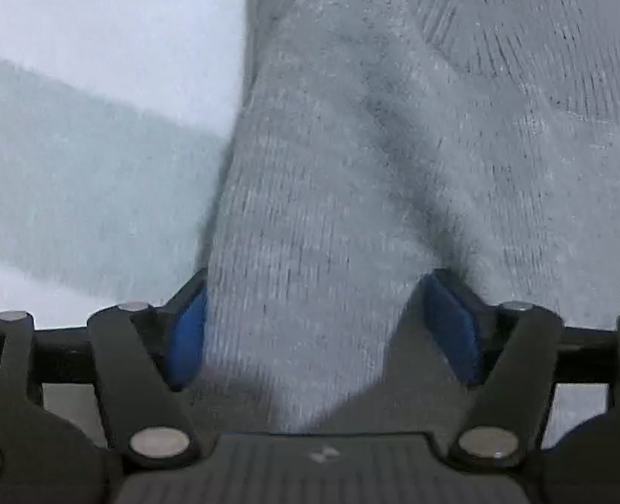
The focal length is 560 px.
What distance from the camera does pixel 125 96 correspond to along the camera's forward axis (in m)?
0.177

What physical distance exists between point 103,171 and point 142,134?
0.019 metres

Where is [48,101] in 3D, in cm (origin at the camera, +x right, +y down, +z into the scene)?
(-8.7, -4.7, 16.5)

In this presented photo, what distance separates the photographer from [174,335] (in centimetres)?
10.8

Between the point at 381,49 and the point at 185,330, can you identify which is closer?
the point at 185,330

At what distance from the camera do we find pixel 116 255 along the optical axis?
16.4cm

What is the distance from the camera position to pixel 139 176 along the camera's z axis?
0.567 feet

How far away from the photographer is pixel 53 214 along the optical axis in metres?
0.159

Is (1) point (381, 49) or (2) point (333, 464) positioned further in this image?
(1) point (381, 49)

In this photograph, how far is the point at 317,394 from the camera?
0.478ft

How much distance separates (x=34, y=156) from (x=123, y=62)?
0.047 m

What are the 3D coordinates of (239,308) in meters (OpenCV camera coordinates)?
(-0.018, 0.015, 0.144)

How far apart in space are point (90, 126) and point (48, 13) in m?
0.048

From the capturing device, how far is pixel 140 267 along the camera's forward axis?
0.166 meters

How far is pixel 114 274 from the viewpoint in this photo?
0.163 meters

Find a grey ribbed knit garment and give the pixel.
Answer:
(465,107)

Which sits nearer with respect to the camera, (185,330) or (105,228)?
(185,330)

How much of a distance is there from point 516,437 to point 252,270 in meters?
0.093
